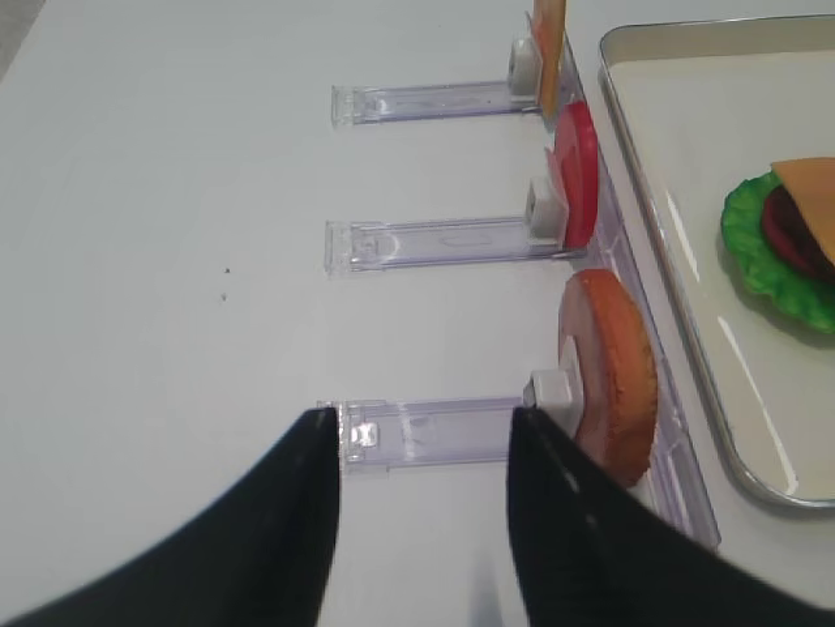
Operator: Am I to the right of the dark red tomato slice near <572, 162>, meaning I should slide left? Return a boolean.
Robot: false
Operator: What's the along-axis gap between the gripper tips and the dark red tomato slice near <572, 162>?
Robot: Approx. 24.2 cm.
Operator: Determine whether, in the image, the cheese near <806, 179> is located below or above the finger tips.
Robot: The cheese near <806, 179> appears above the finger tips in the image.
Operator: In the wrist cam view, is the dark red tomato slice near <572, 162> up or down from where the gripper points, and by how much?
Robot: Go 0.5 cm up.
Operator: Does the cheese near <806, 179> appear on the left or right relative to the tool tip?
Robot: Confirmed: right.
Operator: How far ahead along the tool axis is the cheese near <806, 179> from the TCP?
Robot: That'd be 24.7 cm.
